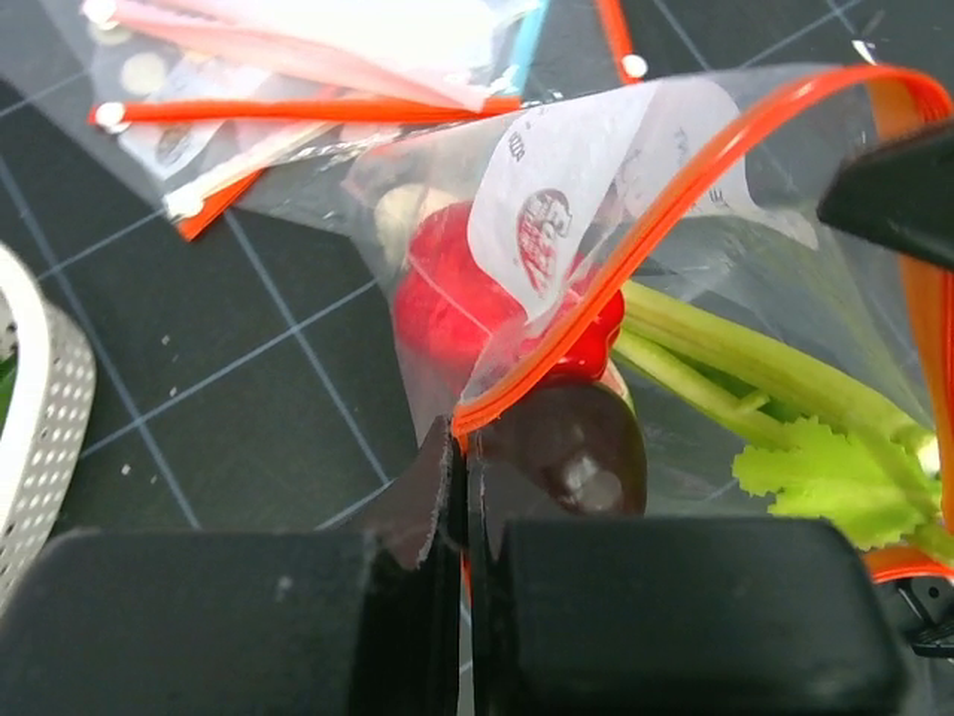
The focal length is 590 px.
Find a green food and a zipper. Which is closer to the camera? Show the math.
Green food: at (839, 455), depth ≈ 17.6 cm
Zipper: at (726, 148), depth ≈ 10.4 cm
Depths: 10.4 < 17.6
Closer to the camera: zipper
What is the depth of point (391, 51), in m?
0.362
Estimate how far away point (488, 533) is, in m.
0.077
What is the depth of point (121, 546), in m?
0.033
